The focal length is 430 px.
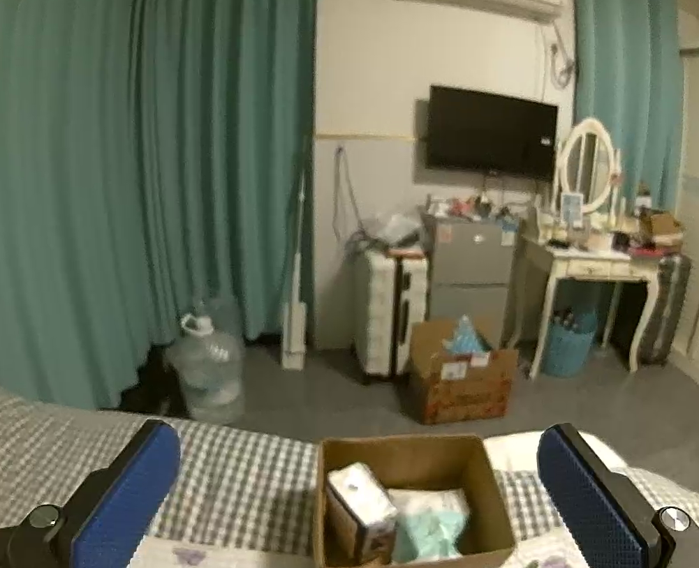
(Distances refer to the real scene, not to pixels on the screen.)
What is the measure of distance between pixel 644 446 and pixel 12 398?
228.0 centimetres

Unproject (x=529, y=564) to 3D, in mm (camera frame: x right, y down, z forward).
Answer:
(241, 374, 451)

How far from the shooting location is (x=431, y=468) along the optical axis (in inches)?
22.00

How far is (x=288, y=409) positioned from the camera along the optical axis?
1.87 metres

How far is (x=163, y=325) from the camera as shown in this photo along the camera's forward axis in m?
2.25

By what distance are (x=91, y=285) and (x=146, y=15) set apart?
139.8 centimetres

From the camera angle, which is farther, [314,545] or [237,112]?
[237,112]

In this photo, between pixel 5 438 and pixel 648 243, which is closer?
pixel 5 438

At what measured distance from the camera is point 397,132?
2087 millimetres

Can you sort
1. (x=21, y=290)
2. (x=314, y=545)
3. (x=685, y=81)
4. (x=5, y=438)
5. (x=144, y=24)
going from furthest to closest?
(x=685, y=81)
(x=144, y=24)
(x=21, y=290)
(x=5, y=438)
(x=314, y=545)

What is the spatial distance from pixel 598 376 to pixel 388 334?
4.107ft

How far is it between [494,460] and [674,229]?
207.5 cm

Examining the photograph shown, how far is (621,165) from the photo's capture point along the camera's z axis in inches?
83.03

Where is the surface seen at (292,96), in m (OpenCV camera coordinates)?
(-0.293, -0.968, 2.067)

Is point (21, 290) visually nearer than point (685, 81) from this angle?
Yes

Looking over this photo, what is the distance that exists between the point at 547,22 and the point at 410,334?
6.256ft

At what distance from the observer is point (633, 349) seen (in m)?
2.10

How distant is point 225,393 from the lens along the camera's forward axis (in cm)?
173.5

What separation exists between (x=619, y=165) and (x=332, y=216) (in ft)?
5.54

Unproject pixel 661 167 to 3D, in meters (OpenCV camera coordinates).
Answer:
(1.954, -0.764, 2.123)

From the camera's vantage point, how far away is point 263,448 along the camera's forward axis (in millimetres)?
637

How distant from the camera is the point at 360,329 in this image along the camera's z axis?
6.993 feet

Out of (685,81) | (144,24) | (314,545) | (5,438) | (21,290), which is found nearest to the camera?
(314,545)
